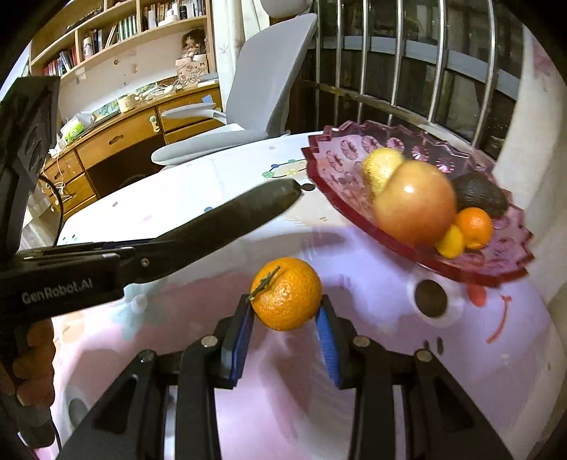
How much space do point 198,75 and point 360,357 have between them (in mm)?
1521

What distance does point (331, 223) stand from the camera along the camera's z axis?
22.2cm

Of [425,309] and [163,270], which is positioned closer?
[163,270]

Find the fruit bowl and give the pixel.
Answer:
[503, 269]

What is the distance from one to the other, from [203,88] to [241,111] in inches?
16.04

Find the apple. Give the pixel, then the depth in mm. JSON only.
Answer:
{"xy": [415, 205], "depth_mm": 114}

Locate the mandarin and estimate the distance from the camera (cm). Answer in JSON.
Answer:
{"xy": [287, 294], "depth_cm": 9.8}

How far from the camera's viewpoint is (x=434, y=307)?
0.151 metres

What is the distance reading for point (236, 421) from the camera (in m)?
0.105

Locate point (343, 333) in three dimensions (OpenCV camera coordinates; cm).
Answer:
(2.5, 3.8, 8.4)

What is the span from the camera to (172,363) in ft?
0.222

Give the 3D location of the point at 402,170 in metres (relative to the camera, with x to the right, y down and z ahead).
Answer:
(0.076, -0.047, 0.119)

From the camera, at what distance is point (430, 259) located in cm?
10.3

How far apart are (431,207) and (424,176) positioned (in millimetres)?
20

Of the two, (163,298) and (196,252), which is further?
(163,298)

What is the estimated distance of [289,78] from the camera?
14.85 inches

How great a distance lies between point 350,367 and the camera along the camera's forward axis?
67mm

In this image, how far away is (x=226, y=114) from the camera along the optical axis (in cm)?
72.6

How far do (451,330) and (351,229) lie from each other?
14.2 cm

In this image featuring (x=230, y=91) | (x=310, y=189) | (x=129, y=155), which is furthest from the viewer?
(x=129, y=155)
